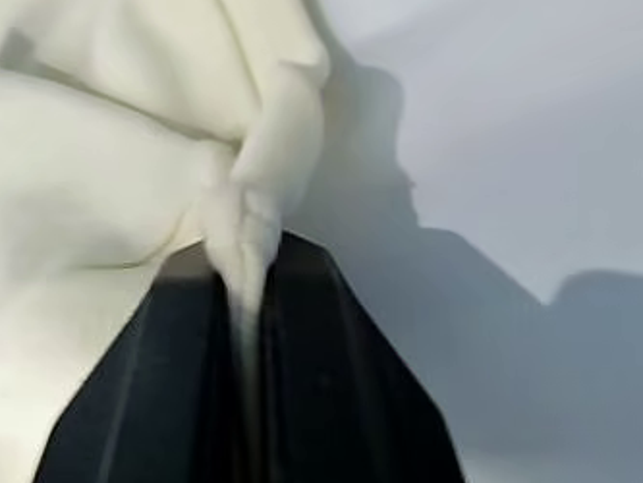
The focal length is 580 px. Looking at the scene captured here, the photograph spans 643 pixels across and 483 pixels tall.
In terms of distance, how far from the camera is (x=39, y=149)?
123mm

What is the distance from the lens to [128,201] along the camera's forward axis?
11.0 cm

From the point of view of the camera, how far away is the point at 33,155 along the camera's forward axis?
12.3 cm

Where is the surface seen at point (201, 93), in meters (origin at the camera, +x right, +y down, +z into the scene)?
(-0.024, -0.029, 0.113)

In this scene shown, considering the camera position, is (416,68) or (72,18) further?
(72,18)

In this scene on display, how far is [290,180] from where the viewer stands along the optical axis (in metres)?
0.094

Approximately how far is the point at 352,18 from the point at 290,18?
0.012m

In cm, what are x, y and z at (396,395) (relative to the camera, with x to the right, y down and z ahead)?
(0.8, 1.6, 6.3)

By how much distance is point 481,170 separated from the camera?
91mm

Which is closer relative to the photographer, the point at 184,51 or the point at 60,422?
the point at 60,422

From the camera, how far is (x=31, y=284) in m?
0.111

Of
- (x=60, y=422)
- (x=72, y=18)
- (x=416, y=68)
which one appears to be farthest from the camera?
(x=72, y=18)

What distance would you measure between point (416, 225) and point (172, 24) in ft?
0.229

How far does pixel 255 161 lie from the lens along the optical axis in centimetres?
9.2

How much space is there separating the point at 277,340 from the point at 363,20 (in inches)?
2.76

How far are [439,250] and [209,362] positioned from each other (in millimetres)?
43

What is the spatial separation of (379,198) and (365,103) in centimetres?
1.8

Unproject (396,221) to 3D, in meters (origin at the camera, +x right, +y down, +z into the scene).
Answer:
(0.012, -0.003, 0.096)

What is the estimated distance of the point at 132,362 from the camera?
0.064 m

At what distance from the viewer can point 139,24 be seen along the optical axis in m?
0.129

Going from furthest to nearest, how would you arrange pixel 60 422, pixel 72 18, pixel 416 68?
pixel 72 18
pixel 416 68
pixel 60 422
